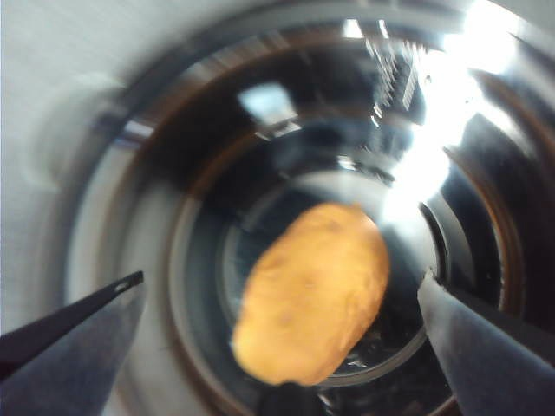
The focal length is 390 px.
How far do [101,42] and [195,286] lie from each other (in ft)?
0.852

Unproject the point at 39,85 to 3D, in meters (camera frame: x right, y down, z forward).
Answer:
(-0.225, -0.112, 0.361)

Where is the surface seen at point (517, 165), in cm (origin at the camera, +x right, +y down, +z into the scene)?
(10.9, -1.9, 18.4)

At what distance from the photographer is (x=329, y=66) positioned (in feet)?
0.673

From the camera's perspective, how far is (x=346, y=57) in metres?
0.197

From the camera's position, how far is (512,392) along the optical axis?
0.089 meters

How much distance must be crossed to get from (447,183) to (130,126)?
173mm

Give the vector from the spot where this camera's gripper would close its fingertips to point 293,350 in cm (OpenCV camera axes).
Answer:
(0.4, 3.6, 3.3)

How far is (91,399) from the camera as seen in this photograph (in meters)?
0.099

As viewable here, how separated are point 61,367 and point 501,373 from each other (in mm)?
101

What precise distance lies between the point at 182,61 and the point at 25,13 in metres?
0.310

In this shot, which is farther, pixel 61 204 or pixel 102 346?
pixel 61 204

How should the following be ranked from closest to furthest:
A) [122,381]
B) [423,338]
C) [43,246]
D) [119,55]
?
[43,246] → [122,381] → [423,338] → [119,55]

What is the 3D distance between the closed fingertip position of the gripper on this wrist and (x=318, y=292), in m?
0.041

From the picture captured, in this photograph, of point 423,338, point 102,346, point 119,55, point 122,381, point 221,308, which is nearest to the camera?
point 102,346

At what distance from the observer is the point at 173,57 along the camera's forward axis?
0.197 meters

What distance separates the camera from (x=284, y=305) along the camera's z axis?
17.1 centimetres

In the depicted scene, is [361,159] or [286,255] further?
[361,159]

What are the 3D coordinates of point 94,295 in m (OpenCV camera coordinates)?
(-0.052, 0.024, 0.108)

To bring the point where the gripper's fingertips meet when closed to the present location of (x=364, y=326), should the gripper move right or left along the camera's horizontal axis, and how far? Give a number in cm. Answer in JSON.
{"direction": "right", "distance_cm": 3.6}

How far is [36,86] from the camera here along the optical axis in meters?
0.361

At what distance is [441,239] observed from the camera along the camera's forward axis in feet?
0.757

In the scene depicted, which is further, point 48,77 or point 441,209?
point 48,77

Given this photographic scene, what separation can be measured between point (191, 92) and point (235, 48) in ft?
0.104

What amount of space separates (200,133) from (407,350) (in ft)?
0.544

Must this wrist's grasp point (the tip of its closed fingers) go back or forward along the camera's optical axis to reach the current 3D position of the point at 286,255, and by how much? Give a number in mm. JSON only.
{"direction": "forward", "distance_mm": 47}

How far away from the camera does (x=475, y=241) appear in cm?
21.8
